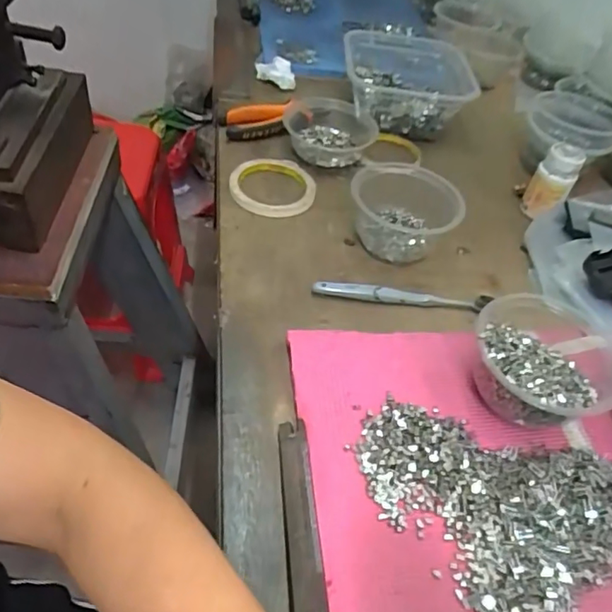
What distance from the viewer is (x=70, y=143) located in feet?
2.160

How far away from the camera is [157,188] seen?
1173mm

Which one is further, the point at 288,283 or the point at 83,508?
the point at 288,283

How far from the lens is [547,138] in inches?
28.43

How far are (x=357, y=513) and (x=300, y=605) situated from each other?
7.6 centimetres

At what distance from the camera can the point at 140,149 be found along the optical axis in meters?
1.103

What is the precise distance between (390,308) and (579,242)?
25.7 cm

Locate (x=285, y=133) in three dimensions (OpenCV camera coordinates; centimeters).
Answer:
(-2.5, -21.1, 67.5)

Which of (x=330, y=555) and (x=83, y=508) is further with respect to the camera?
(x=330, y=555)

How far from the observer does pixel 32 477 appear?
0.928 feet

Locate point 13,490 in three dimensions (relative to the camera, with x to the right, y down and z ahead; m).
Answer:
(-0.148, 0.094, 0.278)

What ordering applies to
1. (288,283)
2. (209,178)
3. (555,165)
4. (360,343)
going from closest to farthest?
1. (360,343)
2. (288,283)
3. (555,165)
4. (209,178)

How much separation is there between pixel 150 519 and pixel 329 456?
5.88 inches

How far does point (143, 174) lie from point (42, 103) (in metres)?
0.533

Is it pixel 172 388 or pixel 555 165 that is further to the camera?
pixel 172 388

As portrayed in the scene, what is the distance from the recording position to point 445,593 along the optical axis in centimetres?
35.6

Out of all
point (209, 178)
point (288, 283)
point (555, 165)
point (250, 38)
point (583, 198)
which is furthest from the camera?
point (209, 178)

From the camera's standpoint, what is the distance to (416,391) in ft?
1.497

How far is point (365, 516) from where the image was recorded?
1.258 ft

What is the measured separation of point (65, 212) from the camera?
61.6 cm

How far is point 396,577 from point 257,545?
0.308 feet

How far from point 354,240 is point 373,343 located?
0.478 feet

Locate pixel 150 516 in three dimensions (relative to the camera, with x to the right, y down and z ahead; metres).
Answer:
(-0.086, 0.116, 0.304)
